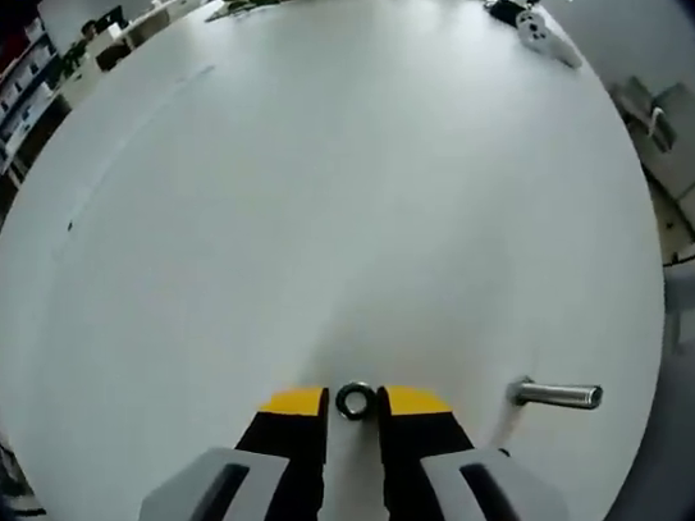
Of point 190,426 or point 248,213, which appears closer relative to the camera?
point 190,426

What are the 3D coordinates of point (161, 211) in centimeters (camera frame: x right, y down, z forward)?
(-14.2, -3.8, 17.1)

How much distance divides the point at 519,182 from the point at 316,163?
0.148 metres

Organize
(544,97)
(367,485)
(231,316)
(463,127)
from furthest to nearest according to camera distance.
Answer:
(544,97) > (463,127) > (231,316) > (367,485)

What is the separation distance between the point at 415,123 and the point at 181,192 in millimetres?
188

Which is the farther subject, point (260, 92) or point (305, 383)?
point (260, 92)

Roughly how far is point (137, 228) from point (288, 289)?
143mm

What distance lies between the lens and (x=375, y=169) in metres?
0.172

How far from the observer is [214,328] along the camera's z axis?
13.9 centimetres

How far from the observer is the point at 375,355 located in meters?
0.131

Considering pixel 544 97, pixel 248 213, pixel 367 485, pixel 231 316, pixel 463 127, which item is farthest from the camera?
pixel 544 97

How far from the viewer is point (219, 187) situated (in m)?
0.174

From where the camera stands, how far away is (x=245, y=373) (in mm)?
130

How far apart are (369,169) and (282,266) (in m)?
0.084

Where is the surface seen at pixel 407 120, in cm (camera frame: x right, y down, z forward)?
(4.7, -10.9, 18.9)

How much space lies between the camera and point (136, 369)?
12.9cm

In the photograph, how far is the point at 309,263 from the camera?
0.493ft

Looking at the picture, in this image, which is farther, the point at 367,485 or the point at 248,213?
the point at 248,213

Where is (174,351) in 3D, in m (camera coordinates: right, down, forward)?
(-0.105, 0.054, 0.134)

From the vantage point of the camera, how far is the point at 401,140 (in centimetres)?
18.1

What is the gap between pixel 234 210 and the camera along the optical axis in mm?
166

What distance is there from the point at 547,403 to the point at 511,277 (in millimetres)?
79

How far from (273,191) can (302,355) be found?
0.104 m
